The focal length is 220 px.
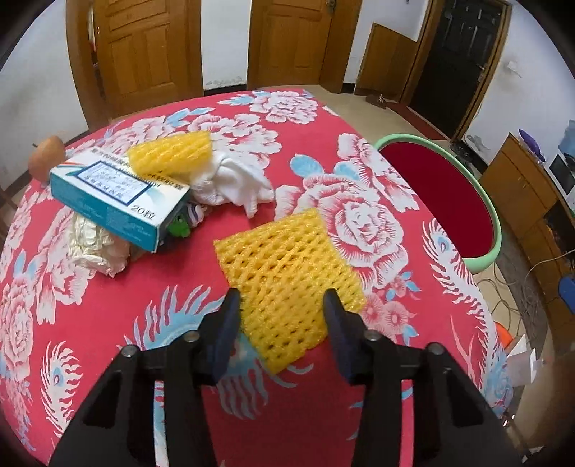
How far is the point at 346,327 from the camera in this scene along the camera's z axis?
8.5cm

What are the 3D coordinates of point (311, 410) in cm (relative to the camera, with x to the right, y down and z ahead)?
(1.5, 9.8, 9.6)

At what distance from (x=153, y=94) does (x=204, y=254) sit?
6.536ft

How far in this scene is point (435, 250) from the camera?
0.169 meters

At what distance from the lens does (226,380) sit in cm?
10.2

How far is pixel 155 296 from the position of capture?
0.405 ft

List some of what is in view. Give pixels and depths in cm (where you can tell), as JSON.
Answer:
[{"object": "crumpled pale plastic wrapper", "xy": [96, 244], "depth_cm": 9.6}, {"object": "brownish fruit", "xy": [47, 156]}, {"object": "yellow foam net", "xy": [287, 283]}, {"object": "red floral tablecloth", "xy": [359, 172], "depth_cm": 21.5}]

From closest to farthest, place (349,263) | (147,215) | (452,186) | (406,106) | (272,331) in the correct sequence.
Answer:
1. (147,215)
2. (272,331)
3. (349,263)
4. (452,186)
5. (406,106)

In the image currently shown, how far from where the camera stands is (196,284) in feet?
0.435

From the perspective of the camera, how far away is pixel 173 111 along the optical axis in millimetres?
269

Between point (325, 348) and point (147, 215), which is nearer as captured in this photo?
point (147, 215)

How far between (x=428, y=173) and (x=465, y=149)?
2085 mm

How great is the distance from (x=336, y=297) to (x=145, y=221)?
103 millimetres

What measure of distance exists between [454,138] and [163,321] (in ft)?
8.620

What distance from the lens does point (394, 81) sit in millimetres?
1836

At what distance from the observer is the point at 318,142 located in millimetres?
240

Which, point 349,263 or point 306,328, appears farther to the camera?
point 349,263

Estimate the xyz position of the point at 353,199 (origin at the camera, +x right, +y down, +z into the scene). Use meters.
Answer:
(0.062, -0.034, 0.191)
